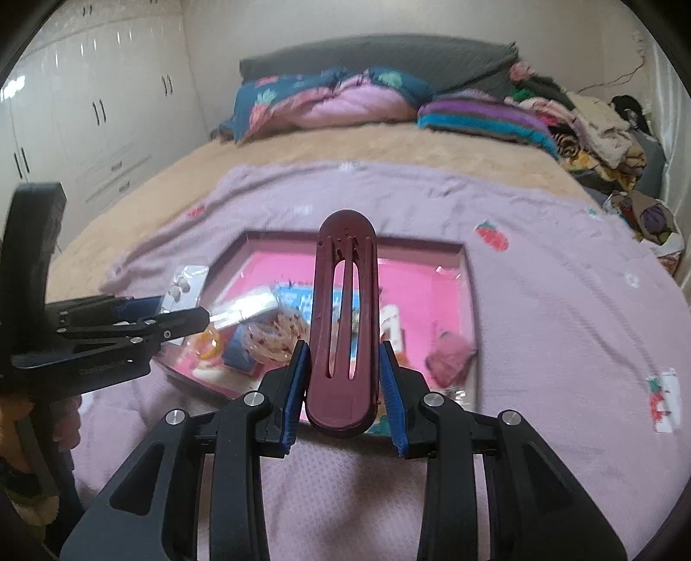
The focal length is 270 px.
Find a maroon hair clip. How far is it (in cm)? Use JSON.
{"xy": [341, 404], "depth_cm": 9.1}
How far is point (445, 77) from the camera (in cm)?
130.0
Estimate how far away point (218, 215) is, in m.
0.47
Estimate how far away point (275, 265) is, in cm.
35.3
